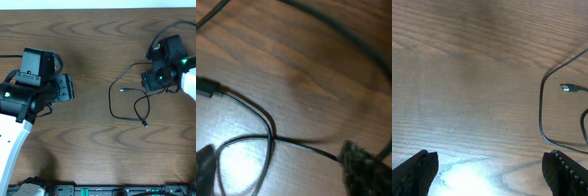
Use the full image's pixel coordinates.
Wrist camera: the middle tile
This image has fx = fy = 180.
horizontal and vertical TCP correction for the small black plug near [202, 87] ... Left by 74 millimeters and up by 5 millimeters
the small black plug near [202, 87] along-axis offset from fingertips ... 96 millimeters
